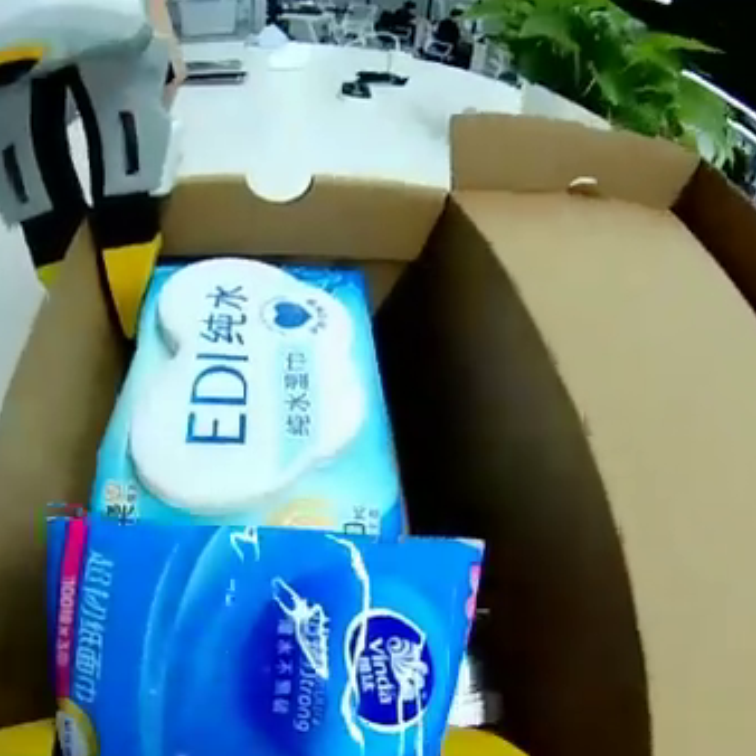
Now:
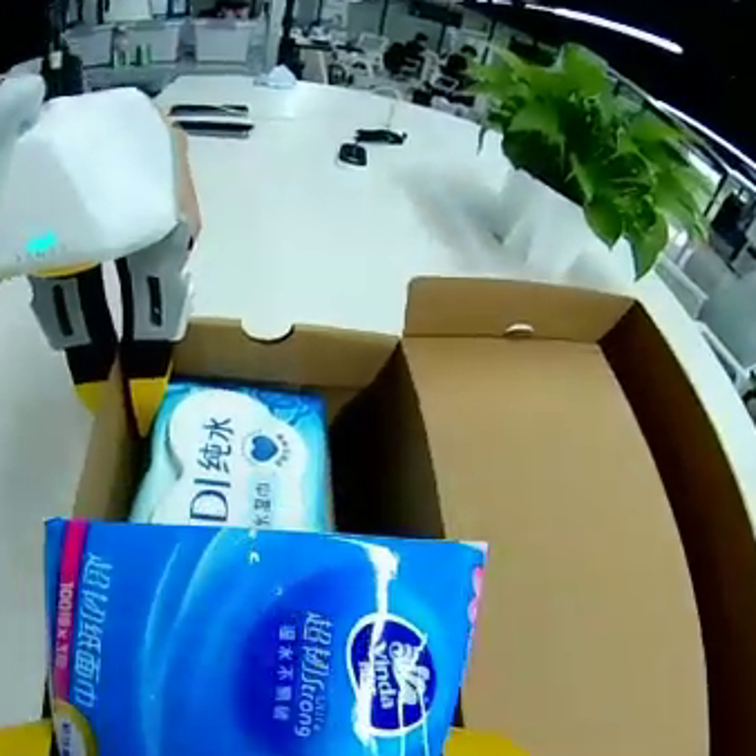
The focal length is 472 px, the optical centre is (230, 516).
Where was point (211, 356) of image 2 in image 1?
[211, 225]
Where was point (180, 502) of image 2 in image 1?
[177, 384]
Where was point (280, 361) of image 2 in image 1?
[300, 227]
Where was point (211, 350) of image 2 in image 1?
[210, 216]
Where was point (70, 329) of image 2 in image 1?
[25, 193]
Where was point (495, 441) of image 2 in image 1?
[595, 290]
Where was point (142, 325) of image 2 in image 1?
[114, 176]
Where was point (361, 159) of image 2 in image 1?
[365, 93]
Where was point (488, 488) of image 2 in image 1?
[605, 341]
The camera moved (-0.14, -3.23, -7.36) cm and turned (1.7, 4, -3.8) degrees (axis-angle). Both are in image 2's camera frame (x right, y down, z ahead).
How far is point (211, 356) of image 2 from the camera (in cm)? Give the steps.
Match in image 1: (211, 225)
Lens distortion: too large to triangulate
Estimated depth ≈ 25.5 cm
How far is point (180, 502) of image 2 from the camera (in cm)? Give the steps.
Match in image 1: (177, 384)
Lens distortion: small
Without the rotation = (177, 384) rotated by (-1.7, -4, 3.8) degrees = (152, 393)
Parallax in y = 393 − 502 = -109 px
Pixels from centre = 393 − 516 = -123 px
Depth = (focal length × move down − pixels from centre × move ahead) ÷ parallax = (472 × (-3.23) − (-123) × (-7.36)) ÷ (-109) = (-1524.56 − 905.28) ÷ (-109) = -2429.84 ÷ (-109) = 22.3 cm
